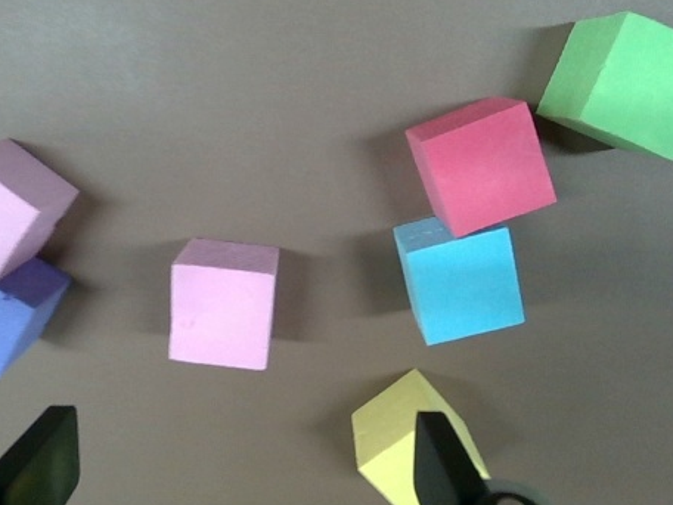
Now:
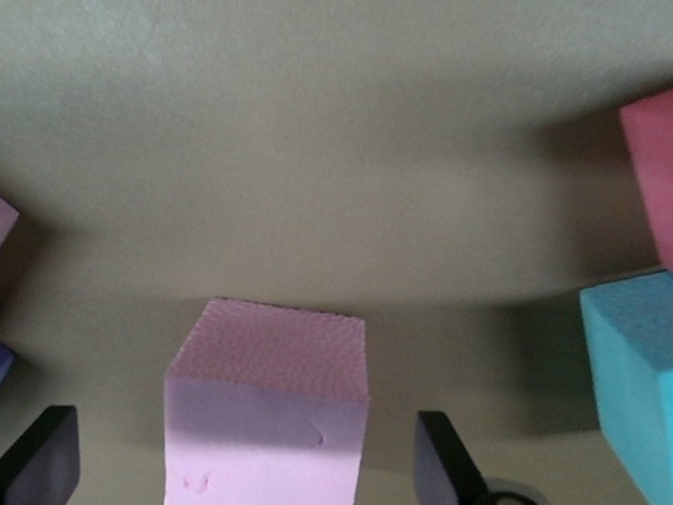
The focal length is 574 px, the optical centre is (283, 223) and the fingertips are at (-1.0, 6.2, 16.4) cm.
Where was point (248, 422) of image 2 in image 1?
[214, 287]
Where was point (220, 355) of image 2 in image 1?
[199, 256]
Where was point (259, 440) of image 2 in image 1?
[219, 298]
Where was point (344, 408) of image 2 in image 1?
[263, 277]
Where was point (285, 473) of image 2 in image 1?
[233, 314]
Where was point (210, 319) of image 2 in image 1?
[192, 245]
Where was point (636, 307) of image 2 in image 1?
[413, 232]
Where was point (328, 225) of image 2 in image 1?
[257, 194]
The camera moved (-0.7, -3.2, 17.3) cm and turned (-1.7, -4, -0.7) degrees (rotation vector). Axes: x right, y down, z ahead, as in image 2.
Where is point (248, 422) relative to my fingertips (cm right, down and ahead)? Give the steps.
Same point in image 1: (214, 287)
Lens distortion: small
Without the rotation = (214, 287) rotated by (1.7, 4, 0.7) degrees = (254, 269)
Disparity in y = 269 - 422 = -153 px
Pixels from centre = 269 - 223 = 46 px
Depth = (focal length * move down - pixels from centre * move ahead) / disparity = (574 * (-3.2) - 46 * 17.3) / (-153) = (-1836.8 - 795.8) / (-153) = -2632.6 / (-153) = 17.2 cm
Right of the camera = (x - centre x) * depth / focal length = (248 - 283) * 17.2 / 574 = -1.0 cm
Down from the camera = (y - centre y) * depth / focal length = (422 - 223) * 17.2 / 574 = 6.0 cm
Offset = (right, down, depth) - fingertips = (-1.0, 6.0, 17.2) - (-1.0, 6.2, 16.4) = (0.0, -0.2, 0.8) cm
If I closed now, would that point be between the fingertips? maybe
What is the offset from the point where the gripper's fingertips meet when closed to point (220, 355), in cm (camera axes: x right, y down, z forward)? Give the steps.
Same point in image 1: (199, 256)
Lens distortion: small
Without the rotation = (199, 256) rotated by (1.7, 4, 0.7) degrees = (239, 238)
Disparity in y = 238 - 355 = -117 px
Pixels from centre = 238 - 223 = 15 px
Depth = (focal length * move down - pixels from centre * move ahead) / disparity = (574 * (-3.2) - 15 * 17.3) / (-117) = (-1836.8 - 259.5) / (-117) = -2096.3 / (-117) = 17.9 cm
Right of the camera = (x - centre x) * depth / focal length = (220 - 283) * 17.9 / 574 = -2.0 cm
Down from the camera = (y - centre y) * depth / focal length = (355 - 223) * 17.9 / 574 = 4.1 cm
Offset = (right, down, depth) - fingertips = (-2.0, 4.1, 17.9) - (-1.0, 6.2, 16.4) = (-1.0, -2.1, 1.5) cm
If I closed now, would that point be between the fingertips? no
